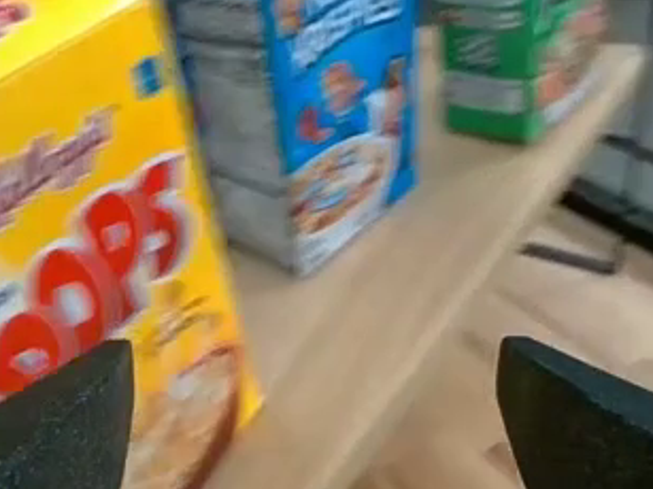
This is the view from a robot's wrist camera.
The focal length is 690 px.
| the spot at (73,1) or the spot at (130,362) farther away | the spot at (73,1) |
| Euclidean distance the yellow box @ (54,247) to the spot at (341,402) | 10.6 cm |
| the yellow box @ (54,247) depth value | 12.3 cm |
